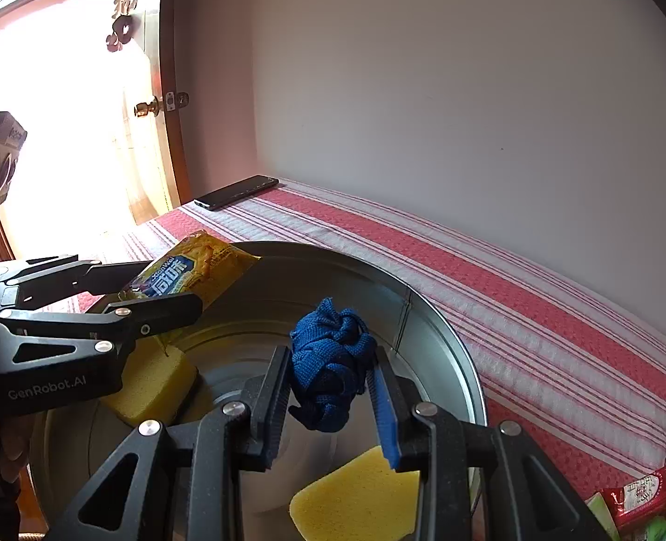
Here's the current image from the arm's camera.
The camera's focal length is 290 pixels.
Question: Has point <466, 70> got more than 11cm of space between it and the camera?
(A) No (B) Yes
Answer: (B) Yes

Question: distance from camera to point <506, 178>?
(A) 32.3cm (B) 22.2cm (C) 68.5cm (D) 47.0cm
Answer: (A) 32.3cm

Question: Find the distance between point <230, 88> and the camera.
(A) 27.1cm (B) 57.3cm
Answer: (B) 57.3cm

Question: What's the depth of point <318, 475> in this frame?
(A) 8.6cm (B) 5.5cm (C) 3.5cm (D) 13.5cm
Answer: (D) 13.5cm

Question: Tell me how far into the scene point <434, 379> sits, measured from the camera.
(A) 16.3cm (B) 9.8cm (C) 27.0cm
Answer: (A) 16.3cm

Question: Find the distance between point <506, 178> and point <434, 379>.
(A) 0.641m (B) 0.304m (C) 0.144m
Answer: (B) 0.304m

